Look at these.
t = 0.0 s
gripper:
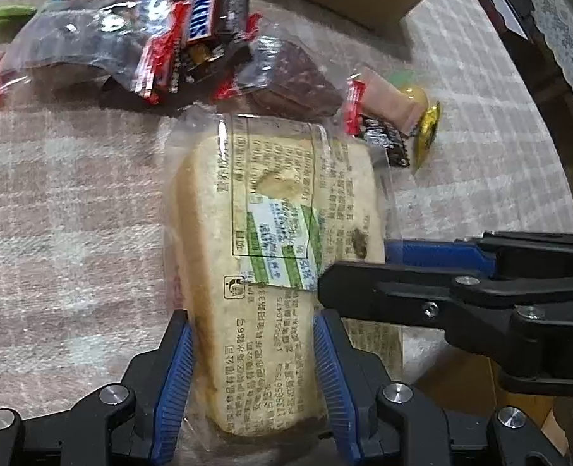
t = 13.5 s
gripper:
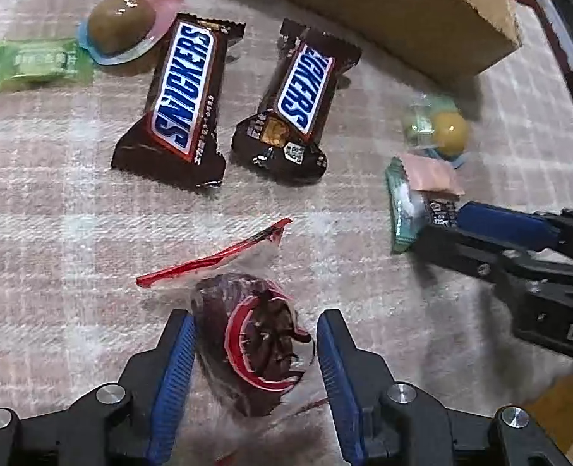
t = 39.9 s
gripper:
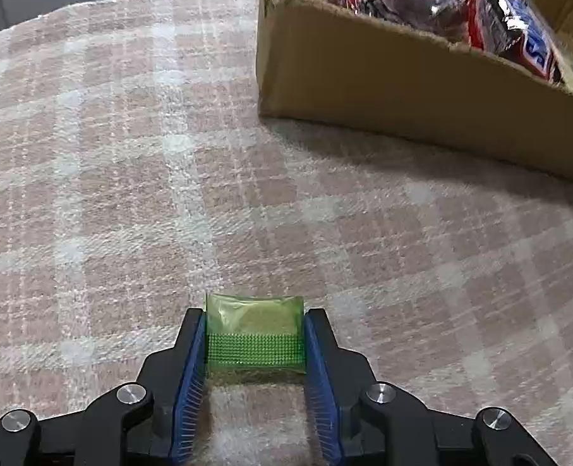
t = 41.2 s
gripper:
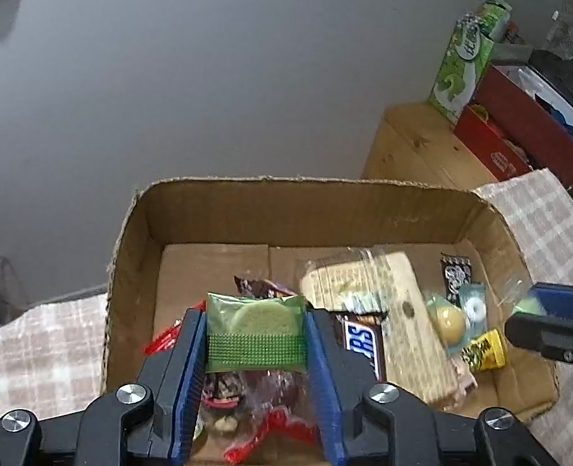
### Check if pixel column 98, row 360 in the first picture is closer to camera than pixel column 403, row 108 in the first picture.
Yes

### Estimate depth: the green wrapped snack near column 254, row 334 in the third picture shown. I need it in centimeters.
12.4cm from the camera.

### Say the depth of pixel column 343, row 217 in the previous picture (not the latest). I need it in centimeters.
15.4cm.

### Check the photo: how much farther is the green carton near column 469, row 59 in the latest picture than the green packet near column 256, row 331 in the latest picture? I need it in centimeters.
Approximately 62.9cm.

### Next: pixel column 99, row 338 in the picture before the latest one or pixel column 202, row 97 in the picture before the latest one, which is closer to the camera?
That would be pixel column 99, row 338 in the picture before the latest one.

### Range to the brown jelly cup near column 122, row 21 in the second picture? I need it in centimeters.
Maybe 12.9cm.

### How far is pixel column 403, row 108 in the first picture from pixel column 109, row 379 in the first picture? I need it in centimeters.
My estimate is 21.3cm.

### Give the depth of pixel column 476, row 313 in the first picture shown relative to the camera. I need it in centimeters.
The depth is 9.0cm.

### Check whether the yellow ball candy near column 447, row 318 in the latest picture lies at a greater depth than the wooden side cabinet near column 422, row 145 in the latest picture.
No

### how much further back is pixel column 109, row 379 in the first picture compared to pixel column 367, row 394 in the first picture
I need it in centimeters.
My estimate is 4.0cm.

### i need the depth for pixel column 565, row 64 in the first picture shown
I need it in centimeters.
The camera is 91.5cm from pixel column 565, row 64 in the first picture shown.

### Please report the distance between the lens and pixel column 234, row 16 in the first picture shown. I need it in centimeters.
The depth is 15.9cm.

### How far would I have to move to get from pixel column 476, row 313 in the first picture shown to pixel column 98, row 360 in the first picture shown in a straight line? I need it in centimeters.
12.1cm or so.

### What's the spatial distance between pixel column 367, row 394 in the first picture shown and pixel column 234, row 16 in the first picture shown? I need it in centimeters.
About 16.2cm, straight-line.

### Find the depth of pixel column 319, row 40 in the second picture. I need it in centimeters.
The camera is 17.5cm from pixel column 319, row 40 in the second picture.

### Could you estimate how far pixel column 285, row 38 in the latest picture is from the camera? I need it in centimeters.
Pixel column 285, row 38 in the latest picture sits about 61.0cm away.

